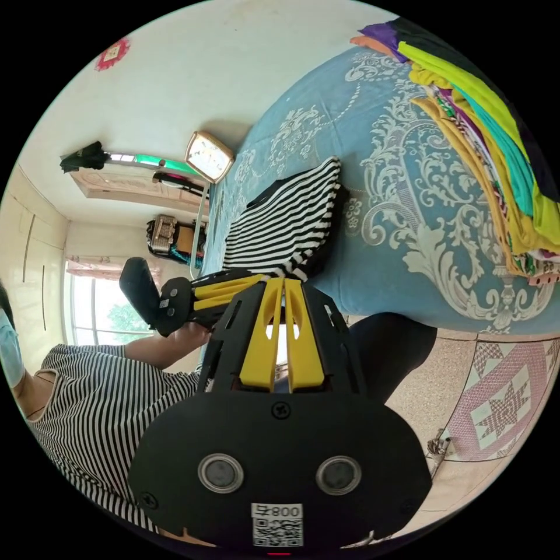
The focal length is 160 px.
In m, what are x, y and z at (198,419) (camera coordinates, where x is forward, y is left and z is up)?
(0.039, 0.028, -0.045)

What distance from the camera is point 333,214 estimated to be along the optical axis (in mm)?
331

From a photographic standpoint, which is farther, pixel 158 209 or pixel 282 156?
pixel 158 209

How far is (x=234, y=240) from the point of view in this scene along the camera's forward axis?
2.553ft

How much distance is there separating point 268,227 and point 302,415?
1.878ft

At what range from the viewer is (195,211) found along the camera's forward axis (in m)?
2.500

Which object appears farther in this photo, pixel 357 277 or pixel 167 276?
pixel 167 276

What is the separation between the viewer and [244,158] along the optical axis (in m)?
0.911

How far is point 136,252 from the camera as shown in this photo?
107.22 inches

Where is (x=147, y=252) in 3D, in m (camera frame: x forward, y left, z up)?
(2.903, 3.021, 0.733)

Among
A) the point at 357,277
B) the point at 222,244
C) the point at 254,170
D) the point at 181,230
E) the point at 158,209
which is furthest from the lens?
the point at 181,230

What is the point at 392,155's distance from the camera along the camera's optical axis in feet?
0.726

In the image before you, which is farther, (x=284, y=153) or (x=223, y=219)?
(x=223, y=219)

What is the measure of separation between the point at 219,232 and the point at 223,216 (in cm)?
12.4

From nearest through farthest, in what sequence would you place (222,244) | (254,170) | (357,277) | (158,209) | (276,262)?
(357,277) → (276,262) → (254,170) → (222,244) → (158,209)

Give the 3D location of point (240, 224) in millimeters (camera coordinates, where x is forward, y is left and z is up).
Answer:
(758, 205, 298)

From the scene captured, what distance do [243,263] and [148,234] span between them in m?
2.947

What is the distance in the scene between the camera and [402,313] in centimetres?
22.8

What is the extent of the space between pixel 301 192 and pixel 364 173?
184 millimetres

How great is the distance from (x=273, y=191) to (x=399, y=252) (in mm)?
461

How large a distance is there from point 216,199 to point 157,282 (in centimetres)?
295.1

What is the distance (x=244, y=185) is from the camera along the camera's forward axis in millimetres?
842

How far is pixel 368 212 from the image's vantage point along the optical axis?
27.5 centimetres
